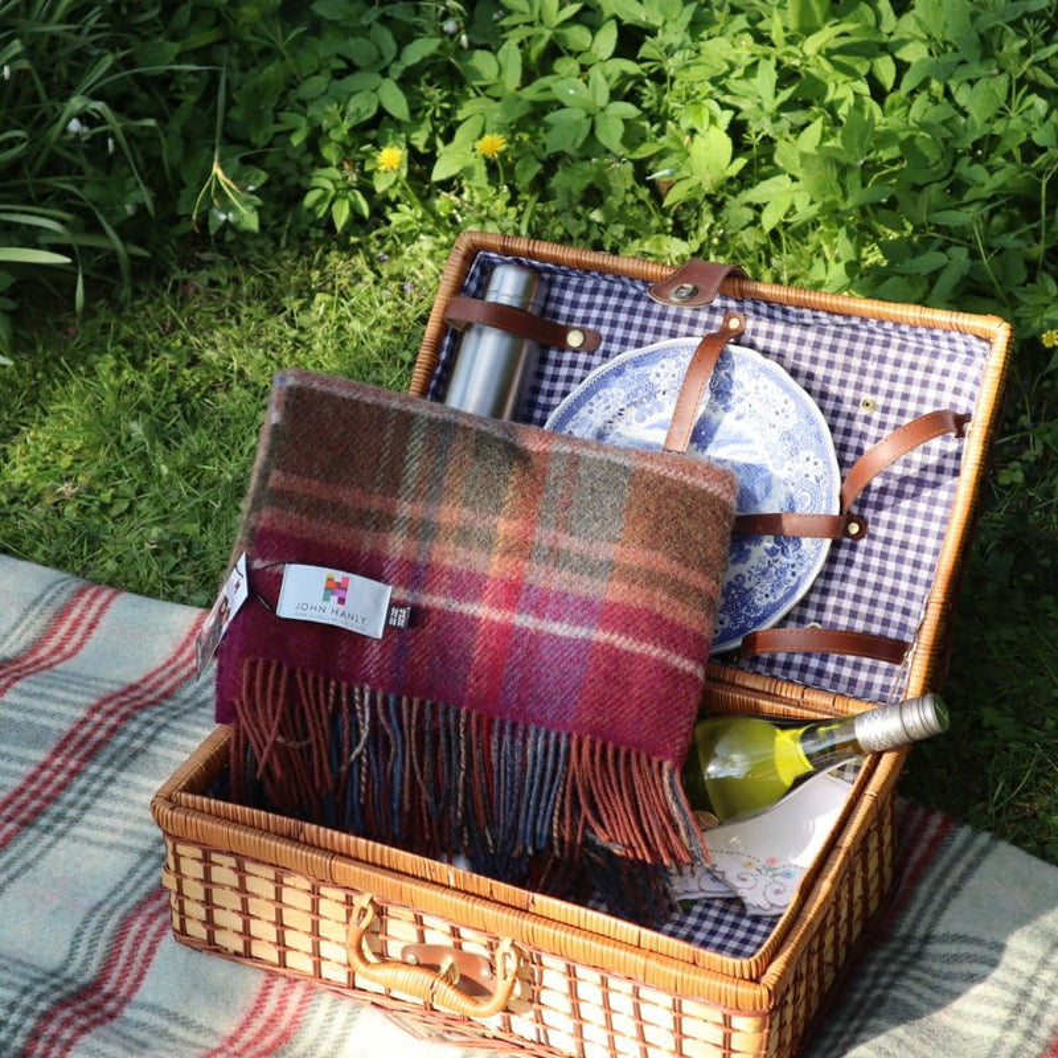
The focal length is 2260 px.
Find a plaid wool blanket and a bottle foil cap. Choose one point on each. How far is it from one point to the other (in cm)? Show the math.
Plaid wool blanket: pixel (479, 638), depth ≈ 166.3 cm
Bottle foil cap: pixel (901, 724), depth ≈ 159.5 cm
Offset across the image ≈ 30.5 cm
Depth offset = 166.3 - 159.5 = 6.8 cm
Distance = √(offset across the image² + depth offset²) = √(30.5² + 6.8²) = 31.2 cm
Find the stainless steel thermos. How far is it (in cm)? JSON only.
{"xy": [497, 351], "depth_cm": 182.5}
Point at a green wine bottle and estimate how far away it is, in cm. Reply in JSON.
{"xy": [792, 753], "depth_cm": 168.6}
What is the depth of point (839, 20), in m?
2.070
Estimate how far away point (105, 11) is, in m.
2.288
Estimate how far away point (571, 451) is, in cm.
168.8
